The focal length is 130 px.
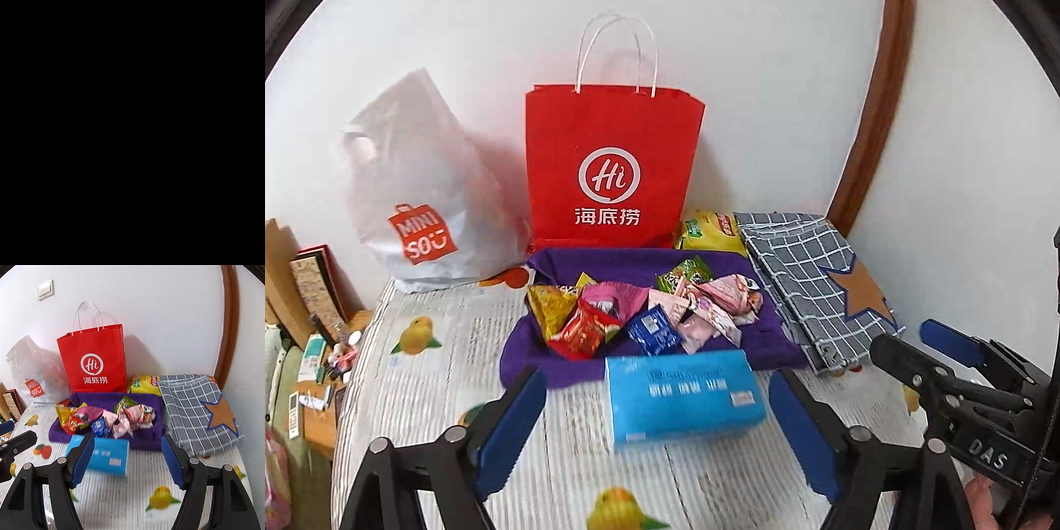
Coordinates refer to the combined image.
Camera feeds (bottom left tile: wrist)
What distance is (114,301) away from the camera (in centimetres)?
37.4

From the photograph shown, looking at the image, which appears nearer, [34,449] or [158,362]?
[34,449]

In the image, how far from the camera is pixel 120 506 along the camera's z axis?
20.3 centimetres

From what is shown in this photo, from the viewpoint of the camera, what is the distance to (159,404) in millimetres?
418

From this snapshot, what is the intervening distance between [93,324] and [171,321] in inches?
12.47

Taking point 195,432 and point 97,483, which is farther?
point 195,432

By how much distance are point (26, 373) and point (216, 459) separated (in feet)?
2.330

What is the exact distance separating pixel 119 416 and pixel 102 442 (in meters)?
0.107

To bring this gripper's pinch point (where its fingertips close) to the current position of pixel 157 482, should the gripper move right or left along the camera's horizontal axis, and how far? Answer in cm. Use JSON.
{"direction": "right", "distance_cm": 6.6}

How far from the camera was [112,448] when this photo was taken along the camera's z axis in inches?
10.66

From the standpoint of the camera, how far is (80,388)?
0.480 m

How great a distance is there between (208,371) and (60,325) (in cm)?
73.1

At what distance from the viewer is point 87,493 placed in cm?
22.5

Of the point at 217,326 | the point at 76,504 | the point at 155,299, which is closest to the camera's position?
the point at 76,504

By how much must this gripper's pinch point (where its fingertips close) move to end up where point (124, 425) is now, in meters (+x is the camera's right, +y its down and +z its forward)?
(-0.019, 0.033, 0.207)

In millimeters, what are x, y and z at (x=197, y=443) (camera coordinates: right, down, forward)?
(183, 124, 299)

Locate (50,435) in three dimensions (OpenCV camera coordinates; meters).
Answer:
(-0.267, 0.121, 0.332)

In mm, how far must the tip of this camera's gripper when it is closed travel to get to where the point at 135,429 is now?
251

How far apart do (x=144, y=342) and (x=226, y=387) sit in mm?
463

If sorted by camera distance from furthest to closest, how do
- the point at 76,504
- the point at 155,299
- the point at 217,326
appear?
the point at 217,326 → the point at 155,299 → the point at 76,504

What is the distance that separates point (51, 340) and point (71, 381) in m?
0.239

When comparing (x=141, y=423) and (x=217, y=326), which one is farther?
(x=217, y=326)

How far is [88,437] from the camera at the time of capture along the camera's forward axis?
104mm

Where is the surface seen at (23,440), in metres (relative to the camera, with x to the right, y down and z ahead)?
(-0.119, 0.046, 0.093)

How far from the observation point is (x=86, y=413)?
1.191 feet

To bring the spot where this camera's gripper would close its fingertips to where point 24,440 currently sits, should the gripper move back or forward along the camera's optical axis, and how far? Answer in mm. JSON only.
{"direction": "back", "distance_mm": 34}

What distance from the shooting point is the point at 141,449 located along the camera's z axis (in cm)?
32.4
